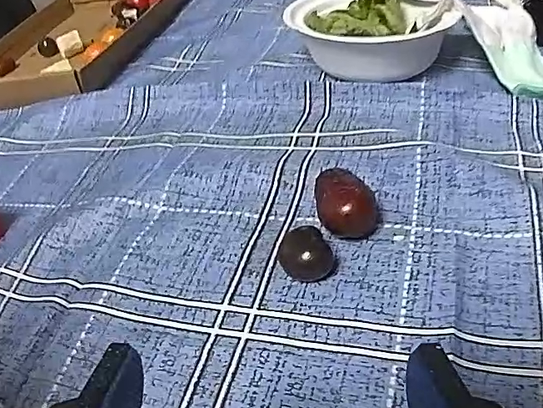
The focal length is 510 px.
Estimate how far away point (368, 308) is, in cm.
23.4
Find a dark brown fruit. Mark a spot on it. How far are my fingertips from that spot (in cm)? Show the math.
Where the fingertips would meet: pixel (279, 359), depth ≈ 12.9 cm
Dark brown fruit: pixel (344, 203), depth ≈ 25.9 cm
Forward = object depth − fingertip depth = 25.9 − 12.9 = 13.0 cm
Right of the fingertips ≈ 3.4 cm
Down from the fingertips ≈ -4.4 cm
Distance = √(forward² + right² + down²) = √(13.0² + 3.4² + (-4.4)²) = 14.1 cm
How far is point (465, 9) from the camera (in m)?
0.361
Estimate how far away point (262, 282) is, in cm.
25.8
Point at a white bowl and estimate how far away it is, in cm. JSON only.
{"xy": [344, 56], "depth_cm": 37.4}
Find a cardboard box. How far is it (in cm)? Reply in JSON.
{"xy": [85, 11], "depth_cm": 67.8}
